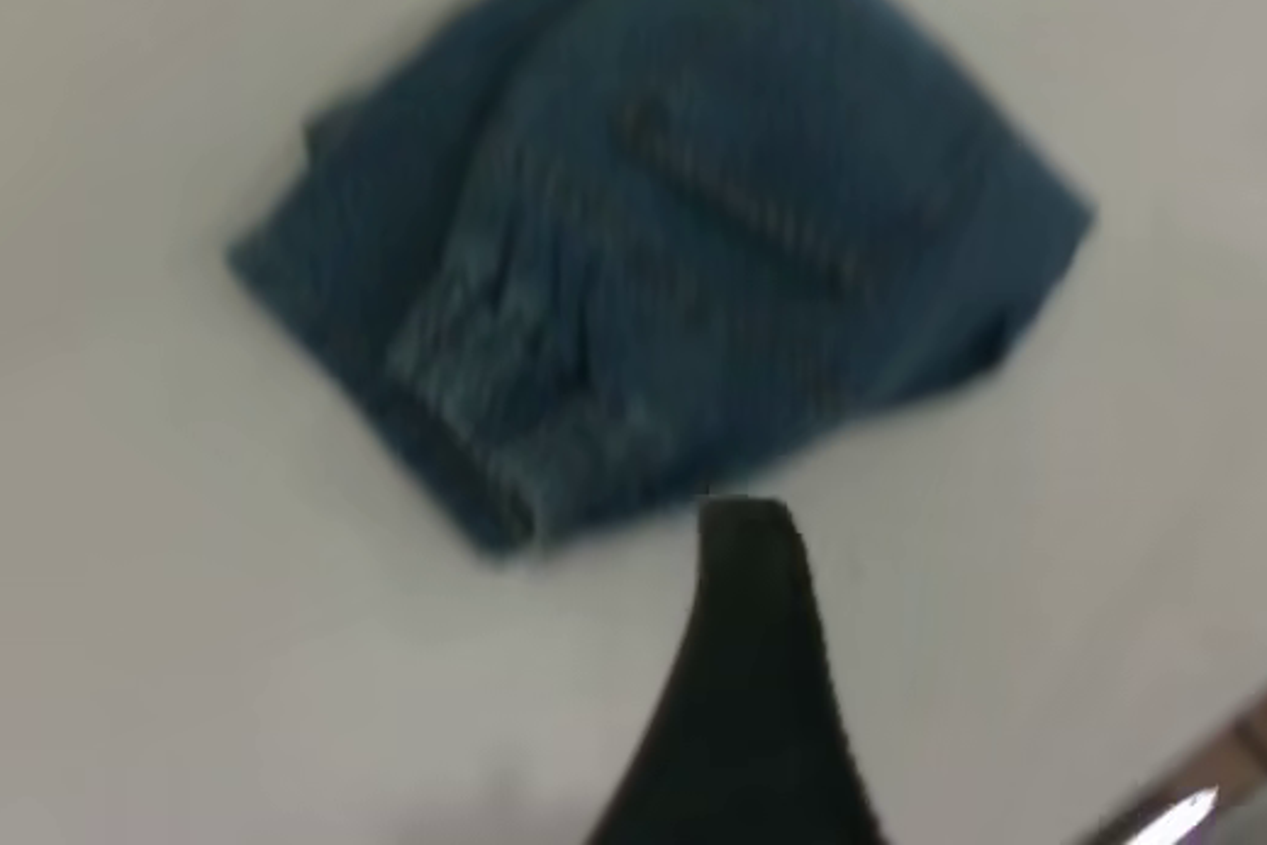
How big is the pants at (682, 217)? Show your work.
Physical span ≈ 26.3 cm
Edge pixels: (405, 462), (908, 19)
Span in the image = √((908 − 405)² + (462 − 19)²) = 670 px
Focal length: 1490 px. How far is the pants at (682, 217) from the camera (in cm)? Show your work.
Distance = focal length × physical span ÷ span in the image = 1490 × 26.3 ÷ 670 = 58.5 cm
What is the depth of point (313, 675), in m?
0.546
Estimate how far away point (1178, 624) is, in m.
0.571
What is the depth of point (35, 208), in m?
0.598
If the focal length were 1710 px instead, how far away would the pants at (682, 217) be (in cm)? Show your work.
Distance = focal length × physical span ÷ span in the image = 1710 × 26.3 ÷ 670 = 67.1 cm
